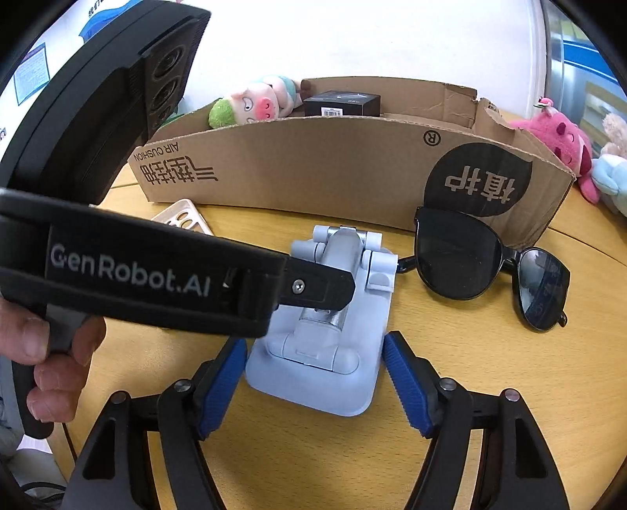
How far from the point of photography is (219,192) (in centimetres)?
21.4

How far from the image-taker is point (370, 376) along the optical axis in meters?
0.10

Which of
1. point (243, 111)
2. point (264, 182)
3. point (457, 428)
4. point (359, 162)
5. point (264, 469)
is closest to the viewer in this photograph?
point (457, 428)

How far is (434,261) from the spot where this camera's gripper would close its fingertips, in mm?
87

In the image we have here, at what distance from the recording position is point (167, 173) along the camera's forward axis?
0.21 meters

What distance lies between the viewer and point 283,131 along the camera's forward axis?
0.14m

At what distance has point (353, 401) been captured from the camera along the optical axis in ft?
0.33

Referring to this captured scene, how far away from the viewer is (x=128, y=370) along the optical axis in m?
0.14

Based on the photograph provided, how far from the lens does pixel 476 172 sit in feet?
0.37

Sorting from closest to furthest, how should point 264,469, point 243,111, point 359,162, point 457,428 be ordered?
point 457,428, point 264,469, point 359,162, point 243,111

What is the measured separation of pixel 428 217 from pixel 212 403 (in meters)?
0.16

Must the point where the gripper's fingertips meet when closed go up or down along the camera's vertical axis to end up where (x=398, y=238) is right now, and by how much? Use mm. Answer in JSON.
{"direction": "up", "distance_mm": 62}

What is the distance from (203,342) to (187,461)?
0.11 metres

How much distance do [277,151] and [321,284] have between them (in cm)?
11.2

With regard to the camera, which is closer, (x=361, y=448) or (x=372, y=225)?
(x=361, y=448)

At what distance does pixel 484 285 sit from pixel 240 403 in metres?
0.16

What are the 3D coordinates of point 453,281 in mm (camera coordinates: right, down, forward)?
(87, 6, 134)

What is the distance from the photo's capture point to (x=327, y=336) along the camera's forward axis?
107mm

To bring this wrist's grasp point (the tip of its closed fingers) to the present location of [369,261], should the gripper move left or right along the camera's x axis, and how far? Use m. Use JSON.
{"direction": "right", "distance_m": 0.031}

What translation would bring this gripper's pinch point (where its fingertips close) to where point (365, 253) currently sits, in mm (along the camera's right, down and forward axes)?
(29, -48, 11)

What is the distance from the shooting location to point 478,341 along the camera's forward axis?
11.9 centimetres

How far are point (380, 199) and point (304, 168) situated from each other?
0.06m

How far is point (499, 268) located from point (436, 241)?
4.8cm

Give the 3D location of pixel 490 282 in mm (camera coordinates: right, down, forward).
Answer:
(112, 7, 124)

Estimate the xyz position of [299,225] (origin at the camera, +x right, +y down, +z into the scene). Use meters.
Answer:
(-0.012, -0.038, 0.199)

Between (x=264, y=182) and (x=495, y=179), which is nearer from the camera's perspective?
(x=495, y=179)
